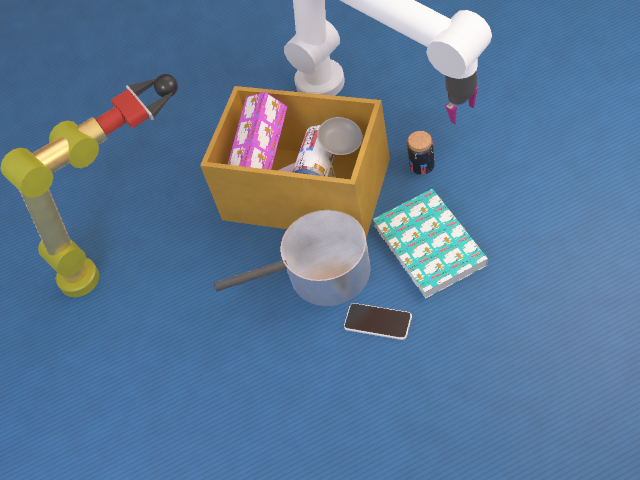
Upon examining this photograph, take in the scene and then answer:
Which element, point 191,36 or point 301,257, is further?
point 191,36

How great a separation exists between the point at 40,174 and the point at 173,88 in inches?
14.73

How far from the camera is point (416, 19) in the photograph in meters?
2.137

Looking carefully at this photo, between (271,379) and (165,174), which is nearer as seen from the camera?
(271,379)

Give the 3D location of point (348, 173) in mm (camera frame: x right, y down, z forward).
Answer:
(73, -171, 2423)

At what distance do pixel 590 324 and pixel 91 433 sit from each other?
3.731 feet

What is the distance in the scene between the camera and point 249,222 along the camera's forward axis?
2376 millimetres

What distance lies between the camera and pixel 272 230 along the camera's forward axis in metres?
2.359

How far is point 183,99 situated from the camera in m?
2.677

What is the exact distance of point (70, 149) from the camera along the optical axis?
2102 millimetres

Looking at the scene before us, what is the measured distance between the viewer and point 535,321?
6.885 ft

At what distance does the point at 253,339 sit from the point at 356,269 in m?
0.293

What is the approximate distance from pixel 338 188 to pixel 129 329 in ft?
1.997

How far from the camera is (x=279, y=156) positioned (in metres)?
2.493

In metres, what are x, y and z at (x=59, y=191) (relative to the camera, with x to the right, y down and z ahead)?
(-0.706, -0.131, 2.547)

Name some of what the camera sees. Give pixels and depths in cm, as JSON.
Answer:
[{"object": "phone", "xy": [378, 321], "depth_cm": 215.1}, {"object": "book", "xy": [430, 243], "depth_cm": 222.7}]

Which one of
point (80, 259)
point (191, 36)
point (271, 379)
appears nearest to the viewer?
point (271, 379)

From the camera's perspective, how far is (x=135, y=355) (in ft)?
7.249
